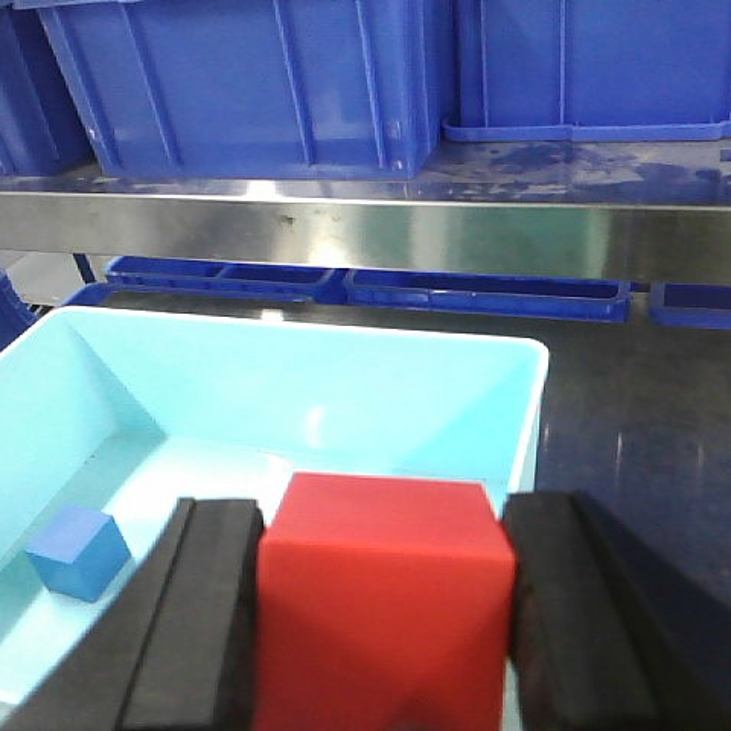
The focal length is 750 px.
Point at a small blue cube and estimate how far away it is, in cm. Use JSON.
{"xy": [76, 553], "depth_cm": 40.1}
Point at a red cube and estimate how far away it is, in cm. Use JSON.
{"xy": [387, 596], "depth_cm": 9.6}
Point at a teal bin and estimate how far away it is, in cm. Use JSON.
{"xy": [351, 347], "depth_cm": 42.8}
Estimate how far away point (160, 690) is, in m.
0.071
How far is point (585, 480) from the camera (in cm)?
45.1
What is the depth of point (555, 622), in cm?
8.0
